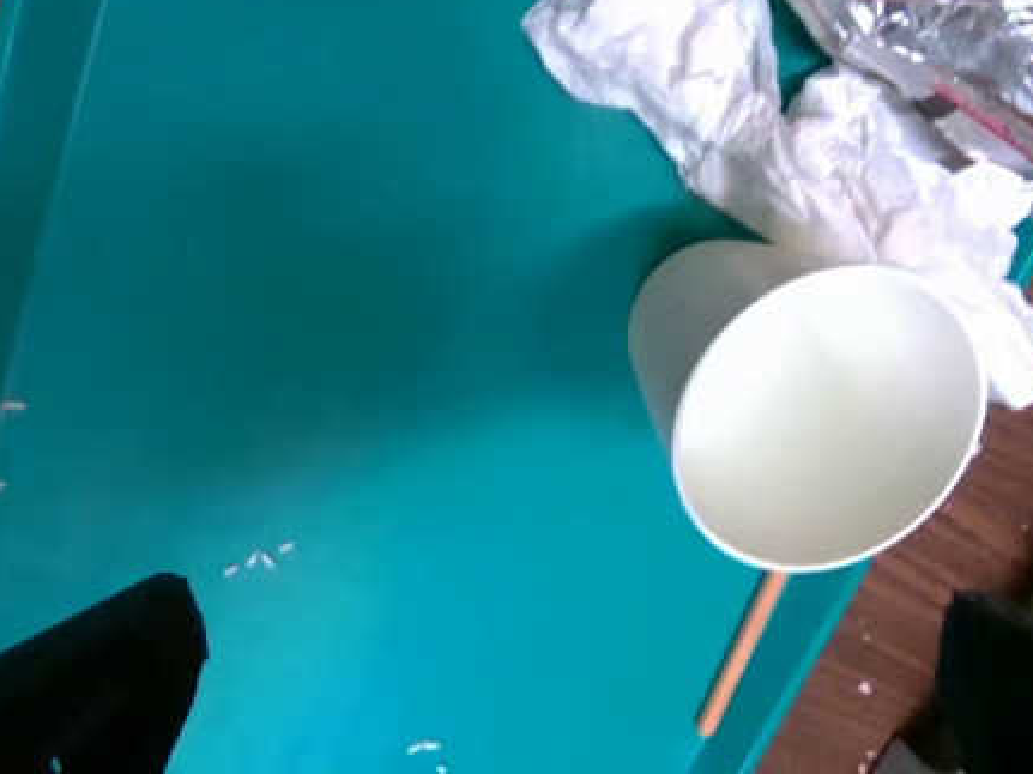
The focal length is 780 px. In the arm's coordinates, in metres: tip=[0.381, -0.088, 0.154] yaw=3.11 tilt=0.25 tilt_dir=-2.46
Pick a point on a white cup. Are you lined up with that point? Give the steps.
White cup: pixel (806, 367)
Spot straight below the gripper: (475, 309)
Offset right in the image: about 0.094 m
Offset up in the image: about -0.013 m
Image right, in the arm's axes = (cos(yaw), sin(yaw)) = (cos(3.11), sin(3.11)) = (-1.000, 0.032)
Image up, in the arm's axes = (-sin(yaw), cos(yaw)) = (-0.032, -1.000)
Move = offset right * image right + offset up * image up = 0.094 * (-1.000, 0.032) + (-0.013) * (-0.032, -1.000) = (-0.094, 0.016) m
Target = tip + move = (0.381, -0.088) + (-0.094, 0.016) = (0.287, -0.072) m
Length of the move = sqrt((-0.094)^2 + 0.016^2) = 0.095 m
Lined up (within 0.02 m)? 0.095 >= 0.02, so no
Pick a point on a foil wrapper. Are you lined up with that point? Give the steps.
Foil wrapper: pixel (1019, 68)
Spot straight below the gripper: (475, 309)
Offset right in the image: about 0.145 m
Offset up in the image: about 0.072 m
Image right, in the arm's axes = (cos(yaw), sin(yaw)) = (cos(3.11), sin(3.11)) = (-1.000, 0.032)
Image up, in the arm's axes = (-sin(yaw), cos(yaw)) = (-0.032, -1.000)
Move = offset right * image right + offset up * image up = 0.145 * (-1.000, 0.032) + 0.072 * (-0.032, -1.000) = (-0.147, -0.067) m
Target = tip + move = (0.381, -0.088) + (-0.147, -0.067) = (0.234, -0.155) m
Length of the move = sqrt((-0.147)^2 + (-0.067)^2) = 0.162 m
Lined up (within 0.02 m)? 0.162 >= 0.02, so no
